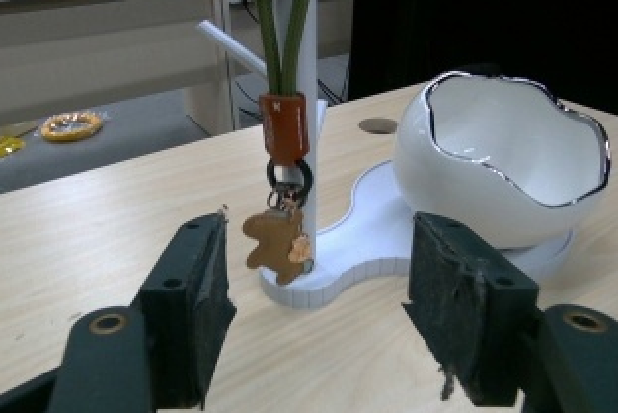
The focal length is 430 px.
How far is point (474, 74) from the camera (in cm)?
28.4
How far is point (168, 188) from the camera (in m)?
0.403
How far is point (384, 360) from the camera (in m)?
0.243
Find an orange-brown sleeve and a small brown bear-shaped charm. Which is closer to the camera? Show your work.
Orange-brown sleeve: pixel (283, 127), depth: about 20.7 cm
Small brown bear-shaped charm: pixel (275, 244), depth: about 24.9 cm
Depths: 20.7 < 24.9
Closer: orange-brown sleeve
